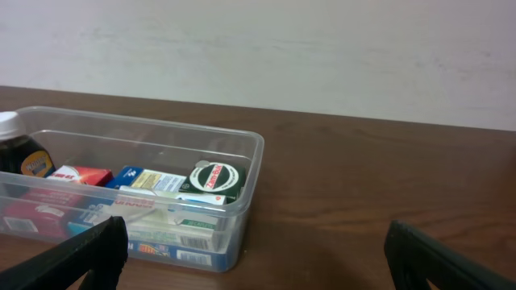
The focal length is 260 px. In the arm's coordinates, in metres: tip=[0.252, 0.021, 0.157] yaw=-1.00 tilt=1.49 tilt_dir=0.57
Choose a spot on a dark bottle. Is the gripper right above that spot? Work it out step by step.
Dark bottle: at (26, 160)
Going straight down, the gripper lands: below the image
Error right in the image ≈ -0.258 m
Error up in the image ≈ 0.178 m
Image right, in the arm's axes = (cos(yaw), sin(yaw)) = (cos(-1.00), sin(-1.00)) = (0.540, -0.841)
Image up, in the arm's axes = (-sin(yaw), cos(yaw)) = (0.841, 0.540)
Move = error right × image right + error up × image up = -0.258 × (0.540, -0.841) + 0.178 × (0.841, 0.540) = (0.010, 0.313) m
Target = tip + move = (0.252, 0.021) + (0.010, 0.313) = (0.262, 0.334) m
Length of the move = √(0.010² + 0.313²) = 0.313 m
Lined up (within 0.02 m)? 0.313 ≥ 0.02, so no
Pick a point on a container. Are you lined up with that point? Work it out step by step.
Container: at (89, 139)
Going straight down, the gripper lands: below the image
Error right in the image ≈ -0.227 m
Error up in the image ≈ 0.244 m
Image right, in the arm's axes = (cos(yaw), sin(yaw)) = (cos(-1.00), sin(-1.00)) = (0.540, -0.841)
Image up, in the arm's axes = (-sin(yaw), cos(yaw)) = (0.841, 0.540)
Move = error right × image right + error up × image up = -0.227 × (0.540, -0.841) + 0.244 × (0.841, 0.540) = (0.083, 0.323) m
Target = tip + move = (0.252, 0.021) + (0.083, 0.323) = (0.335, 0.344) m
Length of the move = √(0.083² + 0.323²) = 0.333 m
Lined up (within 0.02 m)? 0.333 ≥ 0.02, so no
